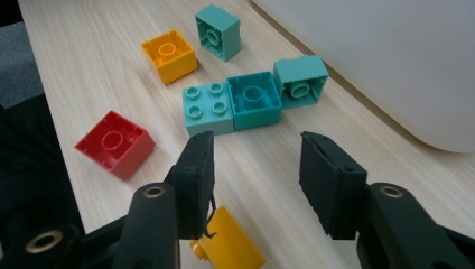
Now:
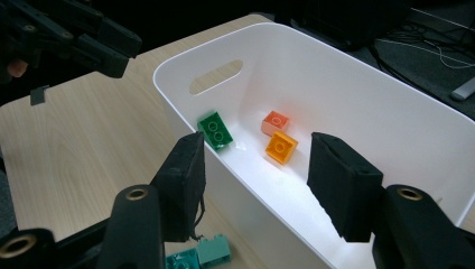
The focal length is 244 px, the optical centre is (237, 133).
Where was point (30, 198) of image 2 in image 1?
[47, 28]
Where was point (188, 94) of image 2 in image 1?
out of view
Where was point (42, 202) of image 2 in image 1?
[61, 32]
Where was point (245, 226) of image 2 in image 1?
[367, 18]
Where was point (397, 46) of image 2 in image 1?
out of view
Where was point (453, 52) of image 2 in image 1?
out of view
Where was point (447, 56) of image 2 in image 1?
out of view
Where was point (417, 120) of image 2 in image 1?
out of view
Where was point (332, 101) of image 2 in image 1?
out of view
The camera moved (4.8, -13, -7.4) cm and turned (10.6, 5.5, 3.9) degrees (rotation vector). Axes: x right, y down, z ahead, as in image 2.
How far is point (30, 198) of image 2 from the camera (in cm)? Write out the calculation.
In image 1: (47, 28)
Lens distortion: small
With the camera's turn undone = (47, 28) rotated by (-10.6, -5.5, -3.9) degrees = (13, 86)
Shift in y = 86 - 198 = -112 px
Pixels from centre = 86 - 133 = -47 px
Depth = (focal length * move down - pixels from centre * move ahead) / shift = (244 * (-13) - (-47) * (-7.4)) / (-112) = (-3172 - 347.8) / (-112) = -3519.8 / (-112) = 31.4 cm
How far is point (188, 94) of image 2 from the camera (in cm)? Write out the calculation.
In image 1: out of view, so can't triangulate
Estimated depth ≈ 29.3 cm
